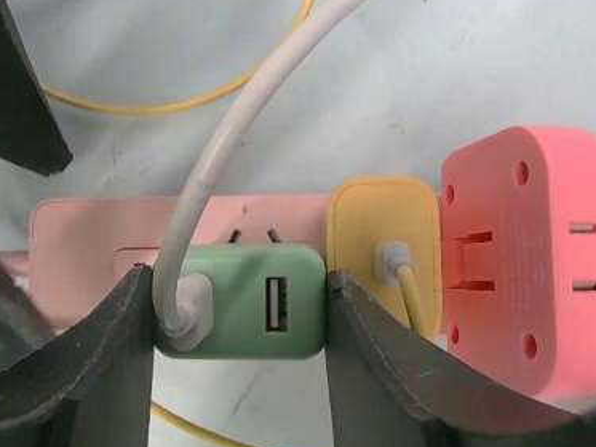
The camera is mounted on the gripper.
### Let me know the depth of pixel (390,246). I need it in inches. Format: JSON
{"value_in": 6.1}

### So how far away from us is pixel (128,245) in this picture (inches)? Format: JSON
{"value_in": 7.9}

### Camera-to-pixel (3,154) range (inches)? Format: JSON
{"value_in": 8.6}

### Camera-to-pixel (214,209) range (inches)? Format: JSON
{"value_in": 7.8}

